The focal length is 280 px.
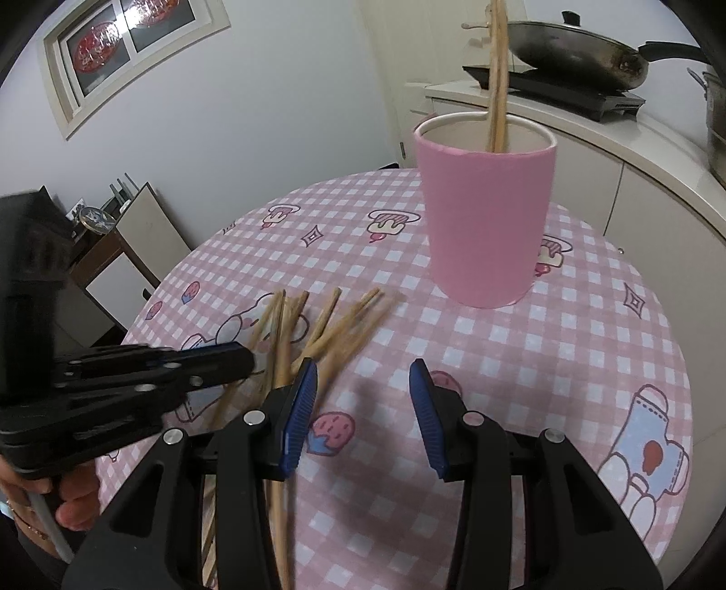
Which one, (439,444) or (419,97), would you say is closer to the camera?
(439,444)

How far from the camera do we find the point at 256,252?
28.8 centimetres

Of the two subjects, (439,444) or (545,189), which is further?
(545,189)

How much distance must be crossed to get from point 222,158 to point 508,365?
153.9cm

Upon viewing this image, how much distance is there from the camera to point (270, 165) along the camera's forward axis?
136.0cm

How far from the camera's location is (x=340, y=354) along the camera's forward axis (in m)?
0.181

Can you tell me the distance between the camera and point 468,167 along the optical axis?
0.357 ft

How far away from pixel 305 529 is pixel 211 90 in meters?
1.576

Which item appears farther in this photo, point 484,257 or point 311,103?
point 311,103

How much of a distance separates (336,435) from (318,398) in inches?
1.07

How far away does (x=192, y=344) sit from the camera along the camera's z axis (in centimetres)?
22.1

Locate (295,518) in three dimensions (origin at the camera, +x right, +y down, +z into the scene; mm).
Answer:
(-36, 123, 116)

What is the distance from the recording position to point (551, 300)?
16.5 cm

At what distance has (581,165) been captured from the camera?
249mm

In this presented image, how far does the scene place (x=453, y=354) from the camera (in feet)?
0.532

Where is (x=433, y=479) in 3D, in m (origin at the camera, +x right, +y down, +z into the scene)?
(0.037, 0.093, 0.118)

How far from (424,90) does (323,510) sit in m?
0.624
